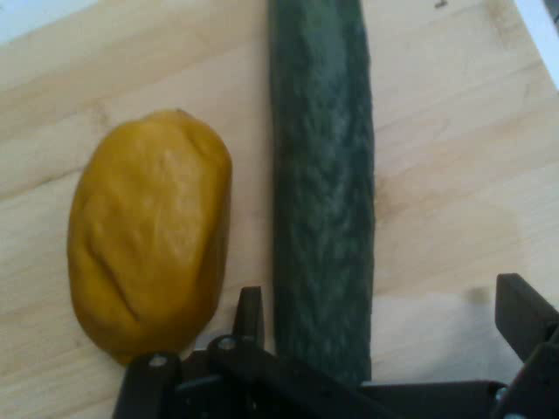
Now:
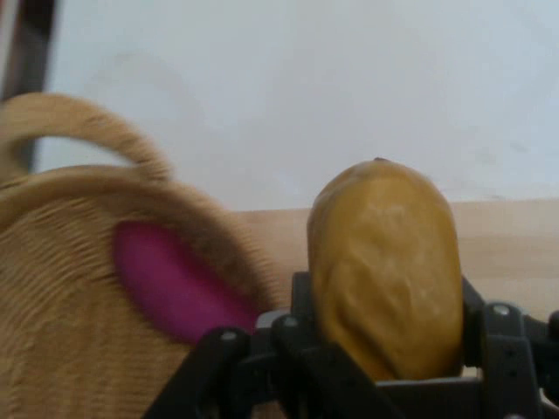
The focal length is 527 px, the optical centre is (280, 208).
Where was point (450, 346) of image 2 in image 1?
moved
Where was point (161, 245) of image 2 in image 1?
out of view
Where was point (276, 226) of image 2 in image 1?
out of view
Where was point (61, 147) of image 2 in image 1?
out of view
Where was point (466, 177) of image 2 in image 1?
out of view
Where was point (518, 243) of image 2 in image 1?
[15, 96]
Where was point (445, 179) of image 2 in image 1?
out of view
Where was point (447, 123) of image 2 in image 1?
out of view
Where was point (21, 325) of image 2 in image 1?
out of view
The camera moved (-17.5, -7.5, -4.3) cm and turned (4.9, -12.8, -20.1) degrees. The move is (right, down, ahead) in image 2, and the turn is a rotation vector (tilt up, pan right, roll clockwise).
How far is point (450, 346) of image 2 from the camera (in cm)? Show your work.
In image 1: it moved, so can't triangulate
Depth: about 13.8 cm
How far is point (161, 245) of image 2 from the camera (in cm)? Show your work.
In image 1: out of view, so can't triangulate
Depth: about 30.6 cm
